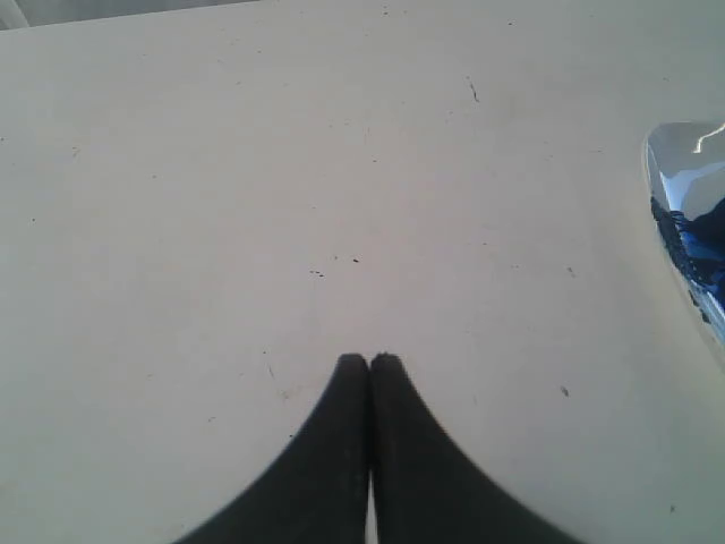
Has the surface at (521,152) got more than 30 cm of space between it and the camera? yes
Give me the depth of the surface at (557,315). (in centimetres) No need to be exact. 27
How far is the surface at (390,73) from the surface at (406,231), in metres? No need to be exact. 0.19
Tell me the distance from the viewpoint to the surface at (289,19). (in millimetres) 546
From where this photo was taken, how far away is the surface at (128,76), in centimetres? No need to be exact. 48
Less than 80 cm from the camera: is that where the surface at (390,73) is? yes
